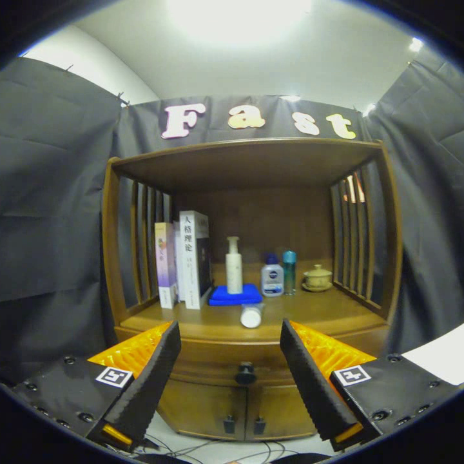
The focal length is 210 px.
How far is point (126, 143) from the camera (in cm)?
102.2
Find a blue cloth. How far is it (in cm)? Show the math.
Position in the image: (223, 298)
Opposite edges: (211, 296), (259, 293)
Size in the image = √((259 - 211)² + (296 - 293)²) = 48 px
Real size ≈ 12.7 cm
Distance from the camera = focal length × real size / size in the image = 210 × 12.7 / 48 = 55.6 cm
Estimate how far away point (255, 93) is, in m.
1.39
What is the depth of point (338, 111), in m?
1.14
